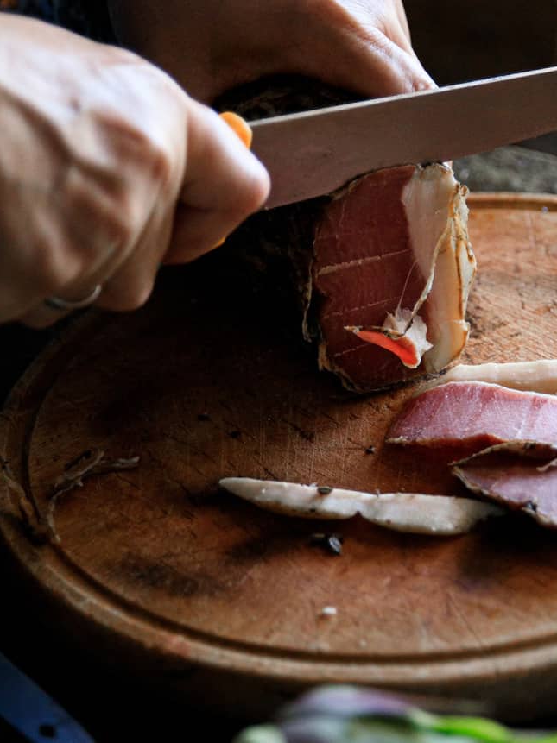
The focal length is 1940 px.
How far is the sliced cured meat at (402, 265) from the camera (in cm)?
75.8
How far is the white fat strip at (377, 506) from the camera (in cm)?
68.4
